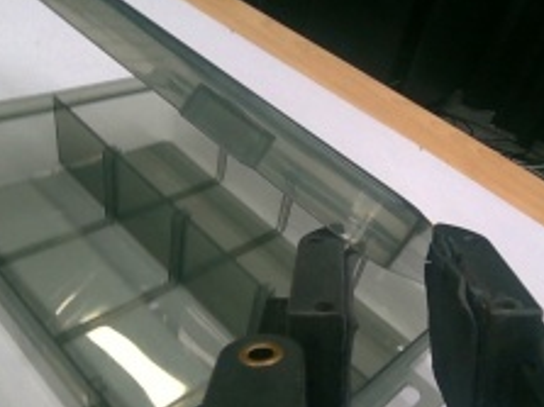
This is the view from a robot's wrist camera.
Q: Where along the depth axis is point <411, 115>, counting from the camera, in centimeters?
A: around 45.7 centimetres
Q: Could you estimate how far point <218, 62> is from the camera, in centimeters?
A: around 41.8 centimetres
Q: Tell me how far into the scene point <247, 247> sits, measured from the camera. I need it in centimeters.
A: around 26.0 centimetres
